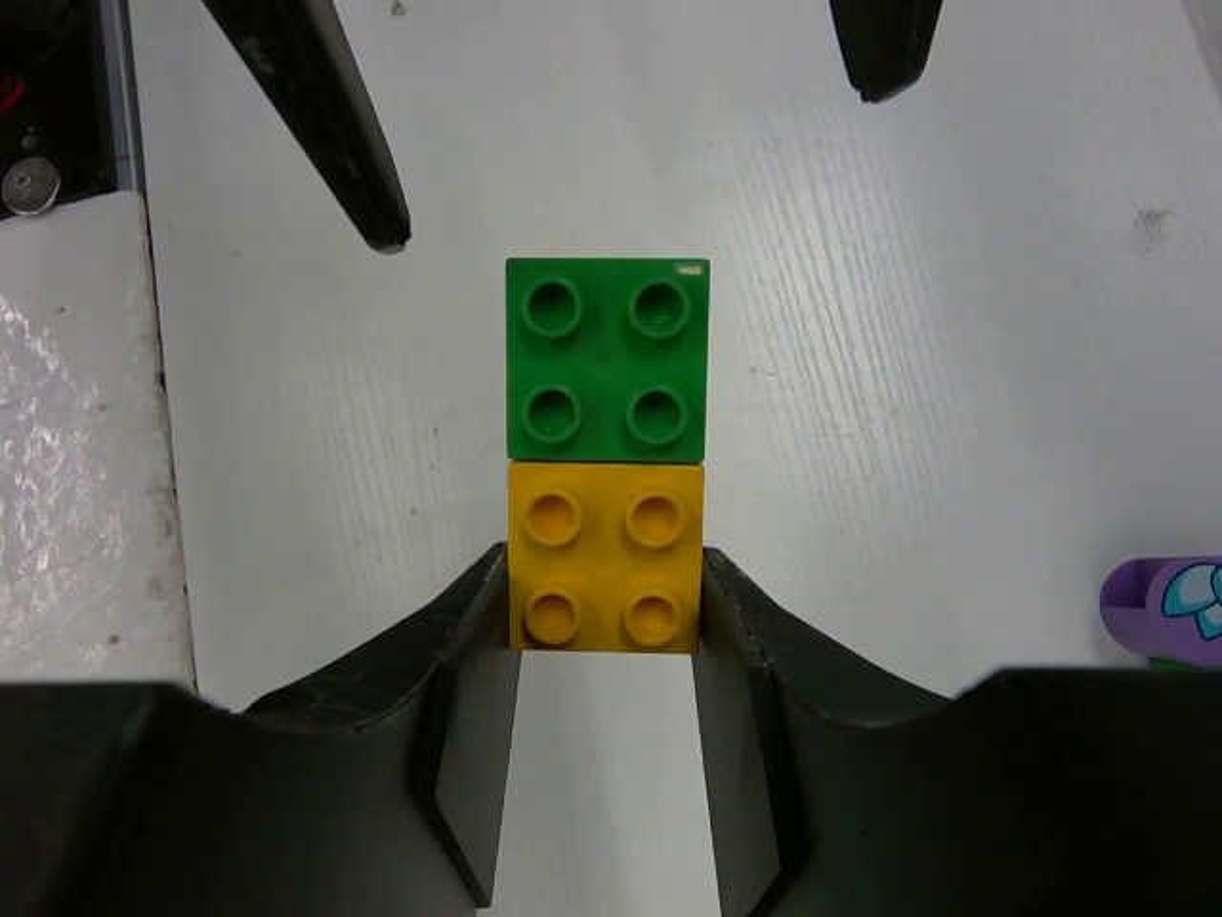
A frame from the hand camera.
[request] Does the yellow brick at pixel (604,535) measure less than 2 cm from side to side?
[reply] nope
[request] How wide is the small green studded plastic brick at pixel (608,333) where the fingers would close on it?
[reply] 3.1 cm
